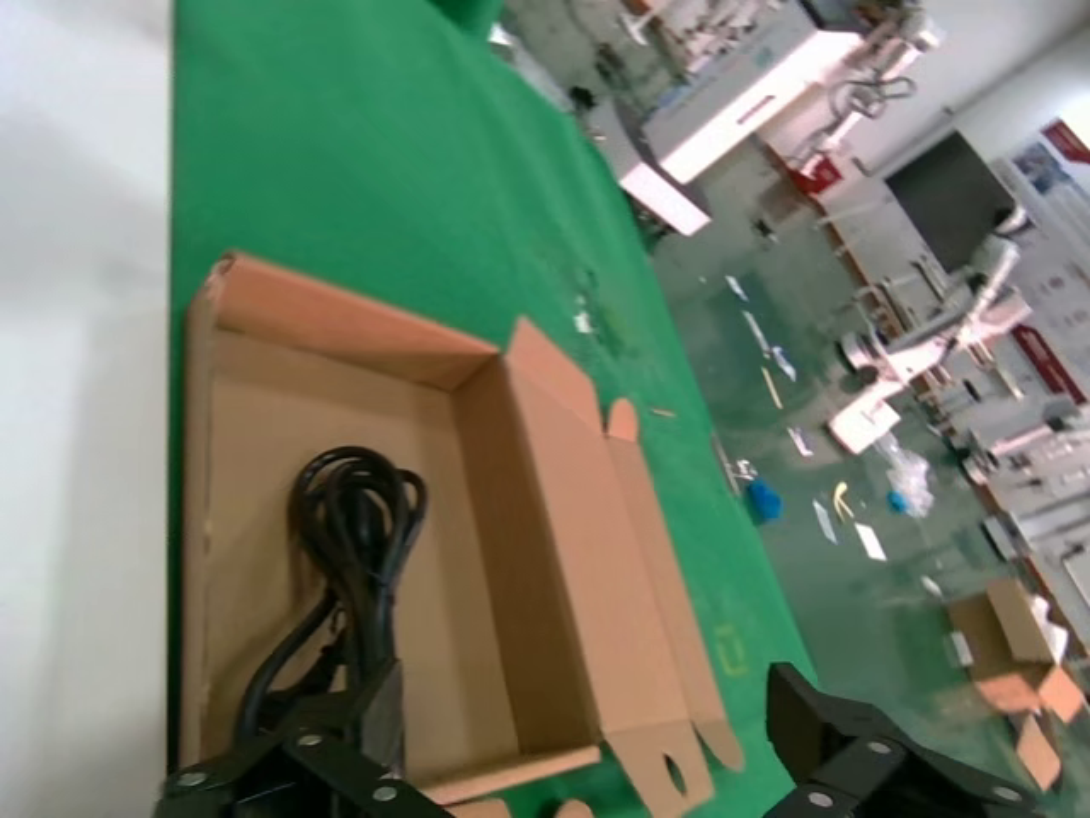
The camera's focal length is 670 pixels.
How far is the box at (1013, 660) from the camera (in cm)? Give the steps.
Actual size ~ 39.9 cm
Edges: (974, 682), (1046, 642)
Size in the image = sqrt((1046 - 974)**2 + (682 - 642)**2) = 82 px
Depth = focal length * actual size / size in the image = 670 * 39.9 / 82 = 326.0 cm
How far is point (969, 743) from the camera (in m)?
3.054
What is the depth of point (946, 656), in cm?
342.0
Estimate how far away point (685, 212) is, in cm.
308.8
